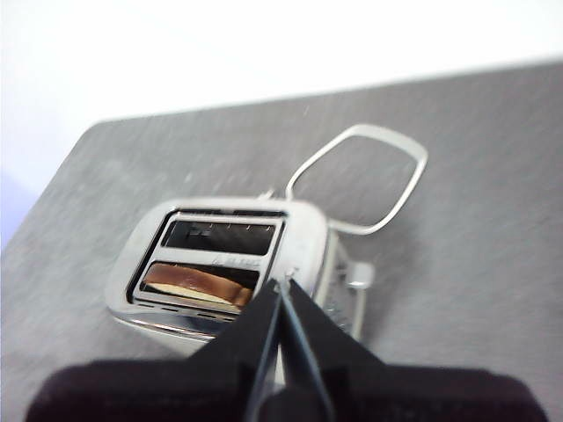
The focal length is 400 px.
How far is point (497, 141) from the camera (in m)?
0.567
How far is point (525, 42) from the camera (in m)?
0.592
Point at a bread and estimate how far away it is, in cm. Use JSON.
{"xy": [169, 279], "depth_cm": 37.0}
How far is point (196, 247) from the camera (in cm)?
43.0
